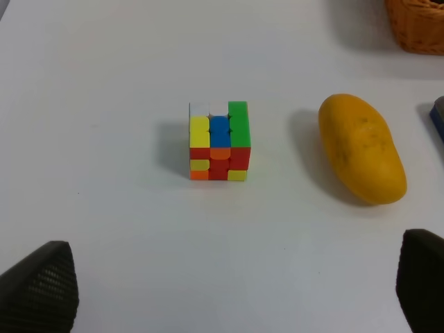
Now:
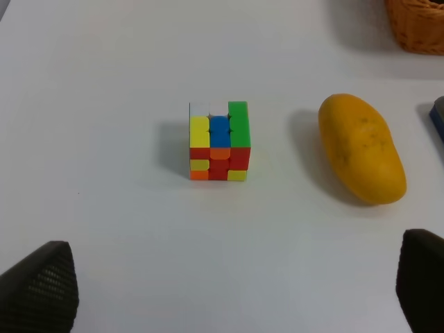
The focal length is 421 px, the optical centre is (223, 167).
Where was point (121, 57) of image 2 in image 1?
[76, 184]
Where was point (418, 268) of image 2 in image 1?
on the gripper
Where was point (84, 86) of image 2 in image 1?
[26, 219]
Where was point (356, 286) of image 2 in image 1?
out of view
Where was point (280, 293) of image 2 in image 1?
out of view
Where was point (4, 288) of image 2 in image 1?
on the gripper
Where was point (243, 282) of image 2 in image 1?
out of view
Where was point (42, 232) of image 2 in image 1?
out of view
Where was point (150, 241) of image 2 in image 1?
out of view
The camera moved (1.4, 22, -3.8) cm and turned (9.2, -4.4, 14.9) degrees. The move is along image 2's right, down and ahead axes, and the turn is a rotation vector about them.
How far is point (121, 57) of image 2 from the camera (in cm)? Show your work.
Match in image 1: (76, 184)
Lens distortion: small
Corrected for the turn = (76, 184) rotated by (-9.2, 4.4, -14.9) degrees = (126, 284)
Shift in y = 284 - 57 = 227 px
Pixels from centre = 284 - 167 = 117 px
Depth = (focal length * move down - pixels from centre * move ahead) / shift = (421 * 22 - 117 * (-3.8)) / 227 = (9262 - (-444.6)) / 227 = 9706.6 / 227 = 42.8 cm
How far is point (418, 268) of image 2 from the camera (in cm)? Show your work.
Match in image 1: it moves with the camera, so can't triangulate
Estimated depth ~ 11.1 cm
